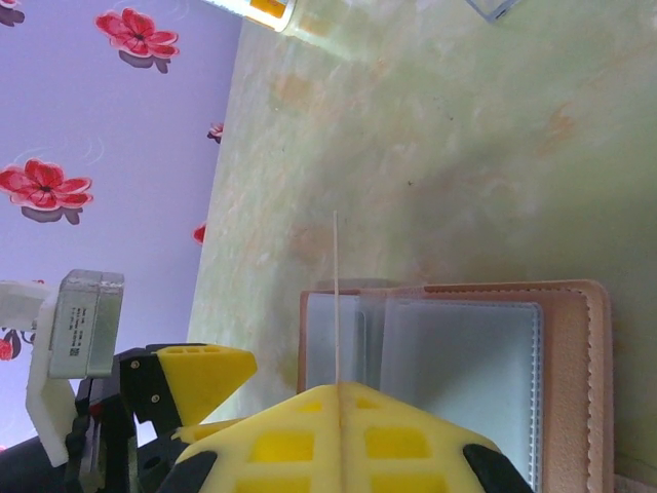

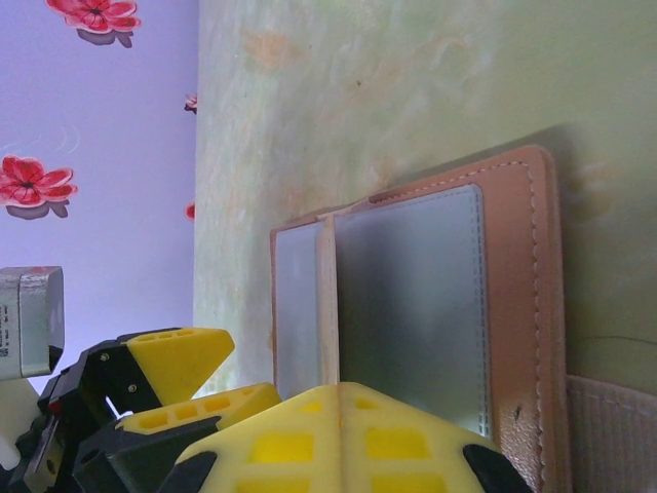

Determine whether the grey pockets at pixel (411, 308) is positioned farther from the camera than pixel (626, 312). Yes.
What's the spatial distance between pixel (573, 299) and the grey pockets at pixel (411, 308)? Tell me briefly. About 4.1 cm apart.
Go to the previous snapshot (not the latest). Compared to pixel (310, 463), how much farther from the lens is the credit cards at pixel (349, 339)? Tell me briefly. by 11.0 cm
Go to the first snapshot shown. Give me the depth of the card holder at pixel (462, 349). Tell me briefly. About 12.0 cm.
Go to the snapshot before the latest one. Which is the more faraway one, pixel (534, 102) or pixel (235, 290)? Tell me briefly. That would be pixel (235, 290).
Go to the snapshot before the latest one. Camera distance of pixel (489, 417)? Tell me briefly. Estimated at 10.8 cm.
